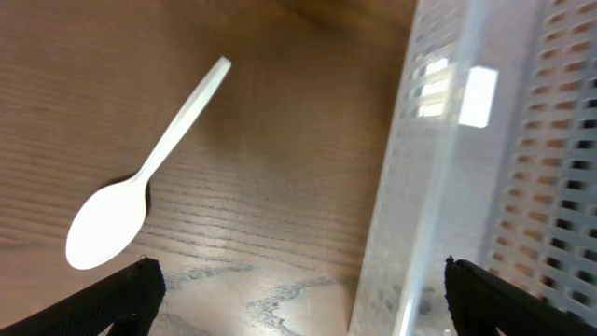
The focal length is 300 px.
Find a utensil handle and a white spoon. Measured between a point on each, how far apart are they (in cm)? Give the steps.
Utensil handle: at (200, 97), depth ≈ 21.1 cm
White spoon: at (108, 219), depth ≈ 20.9 cm
Offset across the image ≈ 10.6 cm
Depth offset = 21.1 - 20.9 = 0.2 cm
Total distance = sqrt(offset across the image^2 + depth offset^2) = sqrt(10.6^2 + 0.2^2) = 10.6 cm
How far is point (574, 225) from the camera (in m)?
0.230
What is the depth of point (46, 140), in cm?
19.8
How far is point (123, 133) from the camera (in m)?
0.206
